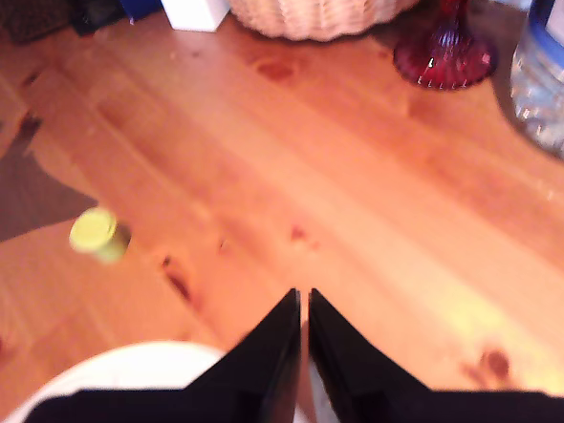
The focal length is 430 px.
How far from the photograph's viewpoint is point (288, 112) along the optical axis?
1.288 ft

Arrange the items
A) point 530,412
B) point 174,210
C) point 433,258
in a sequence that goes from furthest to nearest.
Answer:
point 174,210 → point 433,258 → point 530,412

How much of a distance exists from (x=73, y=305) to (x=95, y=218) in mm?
62

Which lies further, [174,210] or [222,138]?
[222,138]

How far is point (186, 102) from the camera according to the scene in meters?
0.419

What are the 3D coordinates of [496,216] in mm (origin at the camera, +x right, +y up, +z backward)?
(152, -3, -304)

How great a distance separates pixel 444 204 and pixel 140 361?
229 mm

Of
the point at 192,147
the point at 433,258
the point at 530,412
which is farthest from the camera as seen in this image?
the point at 192,147

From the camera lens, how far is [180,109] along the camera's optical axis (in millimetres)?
415

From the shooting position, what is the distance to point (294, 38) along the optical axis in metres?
0.429

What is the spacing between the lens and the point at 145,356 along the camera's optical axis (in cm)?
26.2

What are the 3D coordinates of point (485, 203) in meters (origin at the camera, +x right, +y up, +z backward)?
(0.147, 0.006, -0.311)

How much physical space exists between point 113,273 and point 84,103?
0.676 ft

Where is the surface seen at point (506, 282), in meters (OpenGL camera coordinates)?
(0.144, -0.046, -0.276)

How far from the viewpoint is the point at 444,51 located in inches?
14.95

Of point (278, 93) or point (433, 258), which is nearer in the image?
point (433, 258)

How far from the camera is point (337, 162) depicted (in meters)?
0.352

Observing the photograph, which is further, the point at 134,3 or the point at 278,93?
the point at 134,3

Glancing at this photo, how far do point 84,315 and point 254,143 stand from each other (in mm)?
186

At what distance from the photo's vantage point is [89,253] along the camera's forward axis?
0.333m

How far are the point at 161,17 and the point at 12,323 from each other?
366 millimetres

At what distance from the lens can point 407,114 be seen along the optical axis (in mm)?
371

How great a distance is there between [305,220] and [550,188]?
0.586 feet
